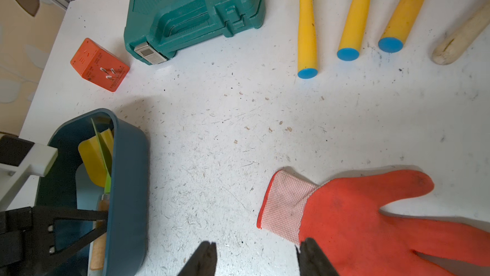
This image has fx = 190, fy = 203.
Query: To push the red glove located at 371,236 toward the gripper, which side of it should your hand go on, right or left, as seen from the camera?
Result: Right.
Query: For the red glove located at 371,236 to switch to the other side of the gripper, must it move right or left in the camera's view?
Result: Left.
